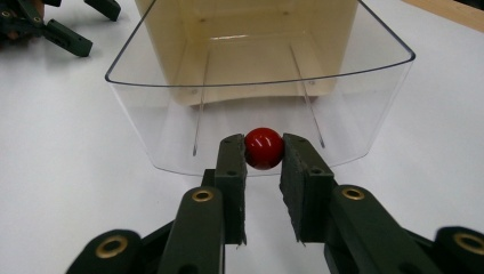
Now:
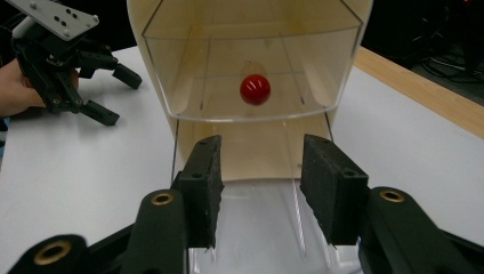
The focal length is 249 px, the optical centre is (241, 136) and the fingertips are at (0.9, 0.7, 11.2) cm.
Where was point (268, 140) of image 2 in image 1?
[271, 59]
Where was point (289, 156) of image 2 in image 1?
[298, 73]
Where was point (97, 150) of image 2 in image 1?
[68, 83]
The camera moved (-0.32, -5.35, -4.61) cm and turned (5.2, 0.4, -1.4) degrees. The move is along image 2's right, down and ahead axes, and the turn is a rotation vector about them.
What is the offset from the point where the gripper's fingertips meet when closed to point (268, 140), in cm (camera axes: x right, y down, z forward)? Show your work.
In image 1: (271, 59)
Lens distortion: small
With the camera's turn undone = (271, 59) rotated by (-5.2, -0.4, 1.4) degrees = (270, 84)
Shift in y = 84 − 140 = -56 px
Pixels from centre = 84 − 136 = -52 px
Depth = (focal length × move down − pixels from centre × move ahead) / shift = (249 × (-5.35) − (-52) × (-4.61)) / (-56) = (-1332.15 − 239.72) / (-56) = -1571.87 / (-56) = 28.1 cm
Right of the camera = (x − centre x) × depth / focal length = (268 − 241) × 28.1 / 249 = 3.0 cm
Down from the camera = (y − centre y) × depth / focal length = (140 − 136) × 28.1 / 249 = 0.5 cm
From the fingertips = (right, down, depth) − fingertips = (3.0, 0.5, 28.1) − (0.9, 0.7, 11.2) = (2.1, -0.2, 16.9) cm
Between the fingers? no
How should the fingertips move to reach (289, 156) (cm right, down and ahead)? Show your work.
In image 1: (298, 73)
Lens distortion: small
With the camera's turn undone = (298, 73) rotated by (-5.2, -0.4, 1.4) degrees = (296, 98)
Shift in y = 98 − 156 = -58 px
Pixels from centre = 98 − 136 = -38 px
Depth = (focal length × move down − pixels from centre × move ahead) / shift = (249 × (-5.35) − (-38) × (-4.61)) / (-58) = (-1332.15 − 175.18) / (-58) = -1507.33 / (-58) = 26.0 cm
Right of the camera = (x − centre x) × depth / focal length = (289 − 241) × 26.0 / 249 = 5.0 cm
Down from the camera = (y − centre y) × depth / focal length = (156 − 136) × 26.0 / 249 = 2.1 cm
From the fingertips = (right, down, depth) − fingertips = (5.0, 2.1, 26.0) − (0.9, 0.7, 11.2) = (4.1, 1.4, 14.8) cm
Between the fingers? no
